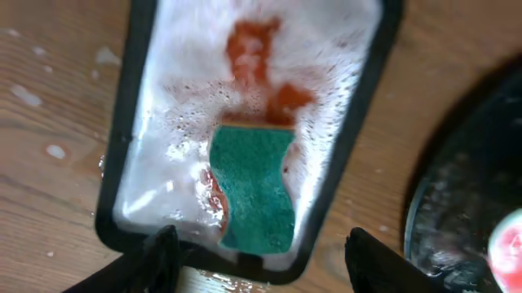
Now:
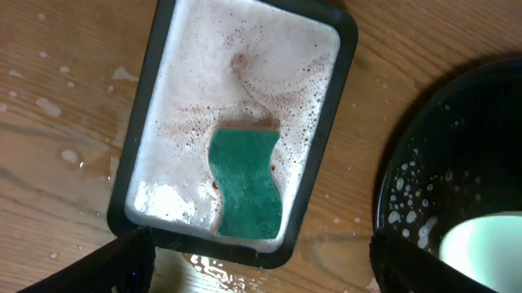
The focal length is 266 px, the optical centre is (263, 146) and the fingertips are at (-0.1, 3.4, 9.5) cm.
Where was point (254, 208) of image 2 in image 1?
[262, 219]
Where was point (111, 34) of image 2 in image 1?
[89, 5]
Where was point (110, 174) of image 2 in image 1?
[101, 173]
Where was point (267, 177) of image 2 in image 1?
[278, 182]
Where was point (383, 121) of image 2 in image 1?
[425, 117]
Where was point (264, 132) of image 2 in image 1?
[276, 131]
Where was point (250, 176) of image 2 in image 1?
[258, 183]
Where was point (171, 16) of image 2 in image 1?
out of view
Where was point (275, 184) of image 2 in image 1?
[287, 190]
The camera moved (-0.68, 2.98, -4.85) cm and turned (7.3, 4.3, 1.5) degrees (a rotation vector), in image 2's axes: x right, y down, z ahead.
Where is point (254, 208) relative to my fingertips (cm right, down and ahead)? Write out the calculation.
Same point in image 1: (262, 219)
Lens distortion: small
With the camera's turn undone = (262, 219) rotated by (-7.3, -4.3, -1.5) degrees = (244, 258)
Shift in y = 258 - 208 = 50 px
Pixels from centre = 258 - 146 = 112 px
Depth = (focal length * move down - pixels from centre * move ahead) / shift = (266 * 2.98 - 112 * (-4.85)) / 50 = (792.68 - (-543.2)) / 50 = 1335.88 / 50 = 26.7 cm
Right of the camera = (x - centre x) * depth / focal length = (254 - 263) * 26.7 / 266 = -0.9 cm
Down from the camera = (y - centre y) * depth / focal length = (208 - 146) * 26.7 / 266 = 6.2 cm
Offset = (right, down, depth) - fingertips = (-0.9, 6.2, 26.7) - (-0.1, 3.4, 9.5) = (-0.8, 2.8, 17.2) cm
Is that point where the fingertips would close? no
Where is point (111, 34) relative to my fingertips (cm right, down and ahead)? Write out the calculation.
Same point in image 1: (89, 5)
Lens distortion: small
With the camera's turn undone = (89, 5) rotated by (-7.3, -4.3, -1.5) degrees = (67, 45)
Shift in x = 67 - 111 = -44 px
Pixels from centre = 67 - 263 = -196 px
Depth = (focal length * move right - pixels from centre * move ahead) / shift = (266 * (-0.68) - (-196) * (-4.85)) / (-44) = (-180.88 - 950.6) / (-44) = -1131.48 / (-44) = 25.7 cm
Right of the camera ~ -14.9 cm
Down from the camera ~ -11.0 cm
Offset = (right, down, depth) - fingertips = (-14.9, -11.0, 25.7) - (-0.1, 3.4, 9.5) = (-14.8, -14.4, 16.2) cm
Is that point where the fingertips would close? no
